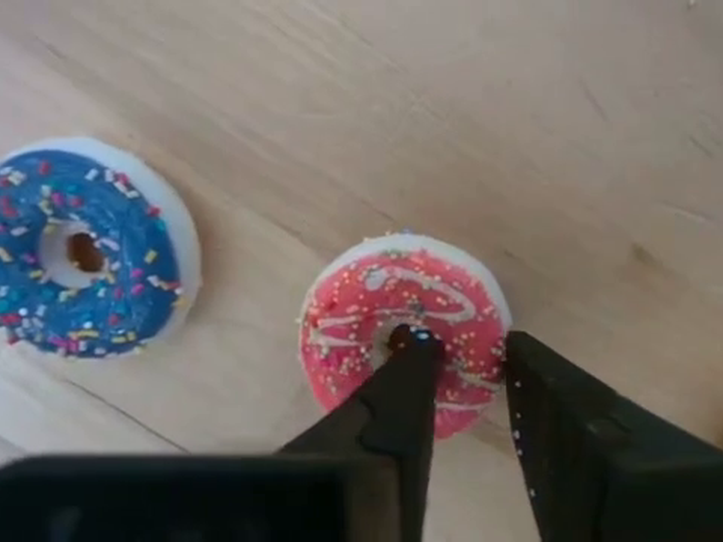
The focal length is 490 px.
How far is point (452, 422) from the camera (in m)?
0.106
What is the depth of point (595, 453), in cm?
6.6
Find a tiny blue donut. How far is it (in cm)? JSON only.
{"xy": [80, 243], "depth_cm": 11.0}
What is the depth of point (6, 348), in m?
0.128
